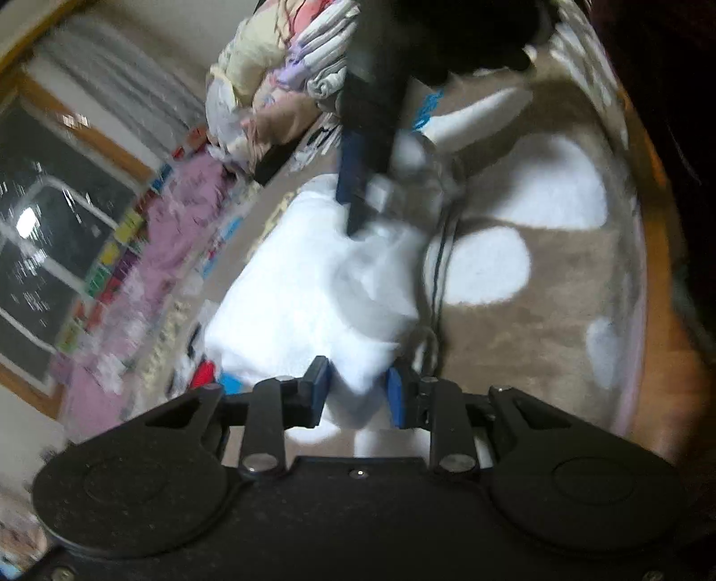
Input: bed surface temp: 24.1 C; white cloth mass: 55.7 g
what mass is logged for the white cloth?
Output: The white cloth's mass is logged as 55.7 g.
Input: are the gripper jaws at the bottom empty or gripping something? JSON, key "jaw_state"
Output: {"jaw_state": "gripping something"}
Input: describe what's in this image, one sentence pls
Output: A black gripper with blue-tipped jaws is holding a white cloth over a bed with a brown and white patterned cover, with piled fabrics and a window behind.
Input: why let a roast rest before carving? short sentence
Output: Resting lets the juices settle so less runs out when you cut it.
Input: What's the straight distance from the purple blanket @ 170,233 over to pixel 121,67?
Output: around 45.9 inches
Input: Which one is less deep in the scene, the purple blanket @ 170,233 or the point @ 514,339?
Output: the point @ 514,339
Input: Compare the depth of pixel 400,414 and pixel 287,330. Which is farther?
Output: pixel 287,330
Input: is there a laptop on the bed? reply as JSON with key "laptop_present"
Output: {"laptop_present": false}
